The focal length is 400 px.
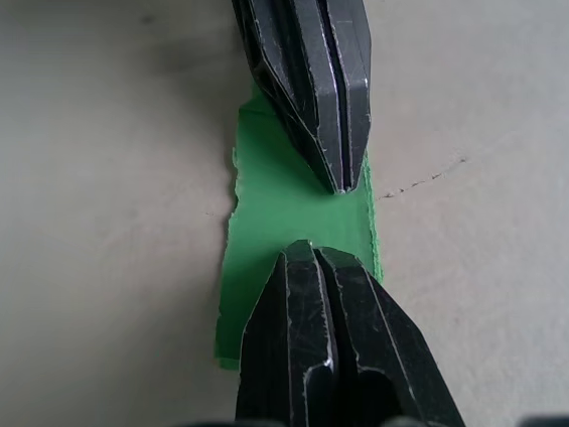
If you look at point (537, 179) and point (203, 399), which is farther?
point (537, 179)

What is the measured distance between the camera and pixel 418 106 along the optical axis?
13.0cm

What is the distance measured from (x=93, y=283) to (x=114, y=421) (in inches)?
1.37

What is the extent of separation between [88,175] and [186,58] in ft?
0.172

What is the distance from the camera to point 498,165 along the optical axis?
0.398 ft

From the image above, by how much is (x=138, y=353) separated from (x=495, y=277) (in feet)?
0.318

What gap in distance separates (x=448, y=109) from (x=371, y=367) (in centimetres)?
10.0

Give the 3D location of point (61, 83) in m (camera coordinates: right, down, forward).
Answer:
(-0.075, -0.044, 0.132)

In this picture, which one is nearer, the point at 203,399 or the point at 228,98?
the point at 203,399

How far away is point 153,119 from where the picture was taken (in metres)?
0.127

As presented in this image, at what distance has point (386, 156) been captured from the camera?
4.81 inches

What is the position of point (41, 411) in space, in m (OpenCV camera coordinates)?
(-0.058, 0.047, 0.093)

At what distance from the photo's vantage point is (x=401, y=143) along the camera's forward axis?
12.4cm

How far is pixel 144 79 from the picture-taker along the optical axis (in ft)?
0.435

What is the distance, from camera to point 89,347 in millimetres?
99

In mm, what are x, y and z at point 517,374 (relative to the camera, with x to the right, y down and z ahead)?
(58, 40, 98)

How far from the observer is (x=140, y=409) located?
9.4 cm

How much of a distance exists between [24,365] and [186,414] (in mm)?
43

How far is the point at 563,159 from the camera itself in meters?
0.122

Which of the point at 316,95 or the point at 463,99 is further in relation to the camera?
the point at 463,99
